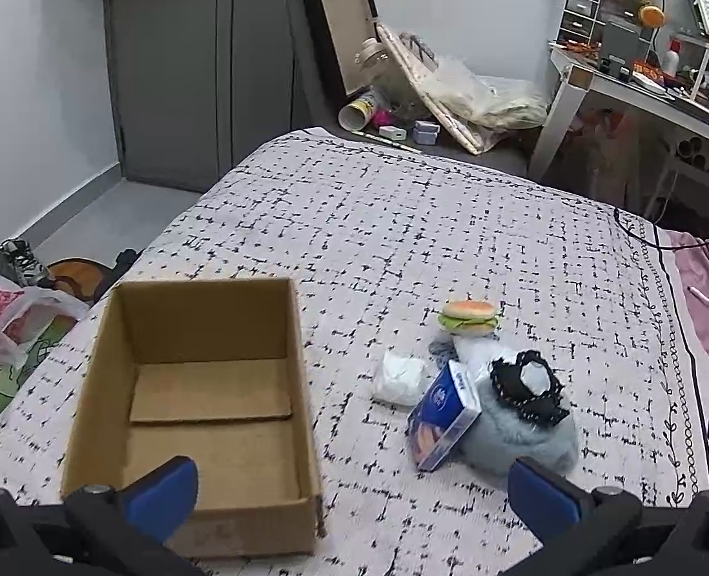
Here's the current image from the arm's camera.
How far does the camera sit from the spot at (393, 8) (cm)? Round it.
112 cm
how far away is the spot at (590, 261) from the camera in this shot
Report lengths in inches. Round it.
24 in
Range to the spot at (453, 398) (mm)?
333 mm
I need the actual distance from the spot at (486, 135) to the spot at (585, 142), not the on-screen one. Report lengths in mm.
282 mm
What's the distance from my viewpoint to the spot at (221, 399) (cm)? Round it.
40 cm
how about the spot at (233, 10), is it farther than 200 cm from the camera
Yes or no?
no
